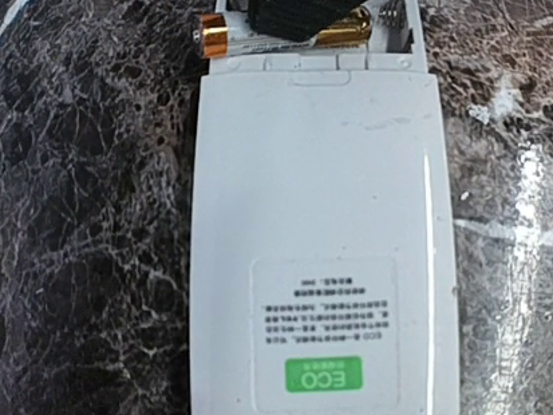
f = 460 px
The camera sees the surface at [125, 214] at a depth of eleven centimetres.
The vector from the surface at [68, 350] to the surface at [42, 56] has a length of nine centimetres.
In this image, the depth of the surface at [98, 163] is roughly twelve centimetres.
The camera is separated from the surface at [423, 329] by eight centimetres.
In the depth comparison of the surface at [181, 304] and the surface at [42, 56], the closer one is the surface at [181, 304].
